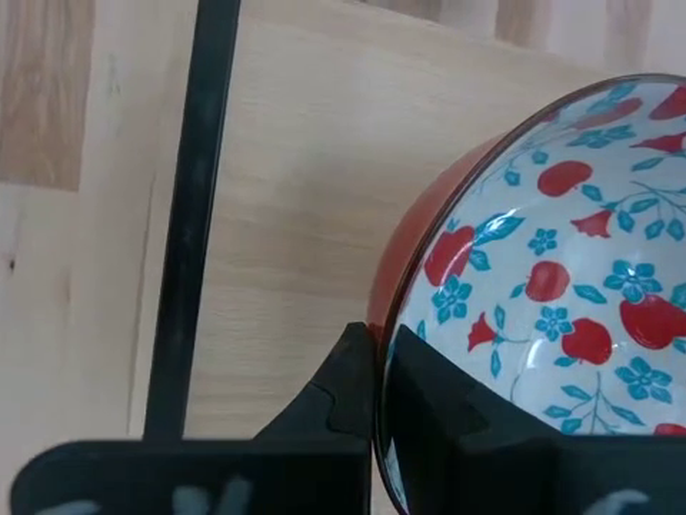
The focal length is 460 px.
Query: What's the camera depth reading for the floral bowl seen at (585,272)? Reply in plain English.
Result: The estimated depth of the floral bowl seen at (585,272) from the camera is 15.2 cm.
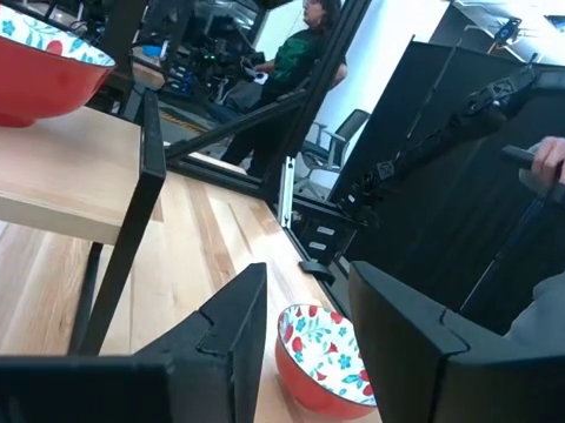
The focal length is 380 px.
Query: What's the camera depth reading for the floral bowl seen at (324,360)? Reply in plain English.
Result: The estimated depth of the floral bowl seen at (324,360) from the camera is 38.1 cm.
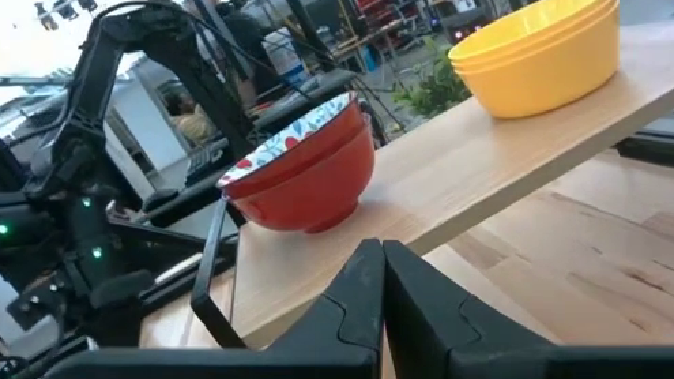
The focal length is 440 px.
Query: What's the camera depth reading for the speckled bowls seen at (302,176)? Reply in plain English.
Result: The estimated depth of the speckled bowls seen at (302,176) from the camera is 26.7 cm.
